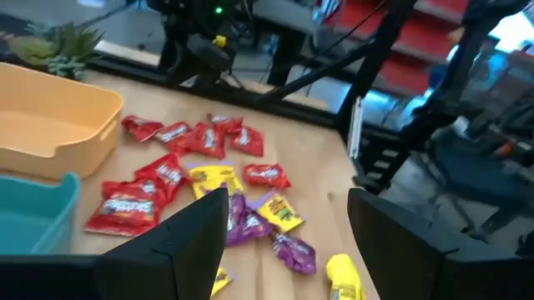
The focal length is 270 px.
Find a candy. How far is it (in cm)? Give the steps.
Pixel: (260, 174)
Endpoints: (244, 176), (285, 176)
Size in pixels = 285 - 244 = 41 px
Physical size ≈ 7.6 cm
Depth = focal length × physical size / size in pixels = 270 × 7.6 / 41 = 50.0 cm
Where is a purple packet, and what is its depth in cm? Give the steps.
Pixel: (294, 251)
Endpoints: (274, 247), (315, 261)
Size in pixels = √((315 - 274)² + (261 - 247)²) = 43 px
Physical size ≈ 5.9 cm
Depth = focal length × physical size / size in pixels = 270 × 5.9 / 43 = 37.0 cm
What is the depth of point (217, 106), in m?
0.64
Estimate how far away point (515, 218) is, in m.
1.75
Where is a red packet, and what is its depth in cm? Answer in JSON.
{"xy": [142, 127], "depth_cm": 46.7}
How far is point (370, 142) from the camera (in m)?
0.77
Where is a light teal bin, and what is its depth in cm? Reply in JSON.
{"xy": [37, 204], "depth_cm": 29.7}
